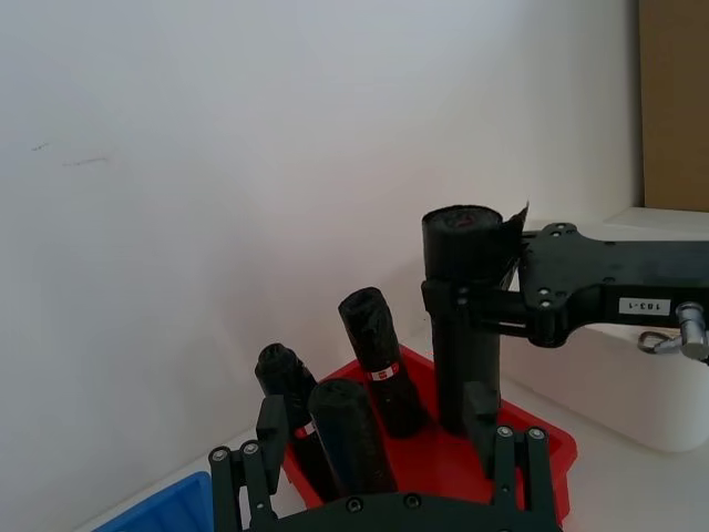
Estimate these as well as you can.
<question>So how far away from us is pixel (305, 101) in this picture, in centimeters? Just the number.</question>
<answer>50.3</answer>
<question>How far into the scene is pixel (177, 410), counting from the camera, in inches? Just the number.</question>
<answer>19.6</answer>
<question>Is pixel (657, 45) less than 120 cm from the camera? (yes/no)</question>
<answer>Yes.</answer>
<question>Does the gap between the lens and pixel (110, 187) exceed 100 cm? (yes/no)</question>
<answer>No.</answer>
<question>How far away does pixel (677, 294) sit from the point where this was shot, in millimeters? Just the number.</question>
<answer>195</answer>
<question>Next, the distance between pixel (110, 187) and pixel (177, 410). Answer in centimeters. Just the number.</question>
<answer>25.6</answer>
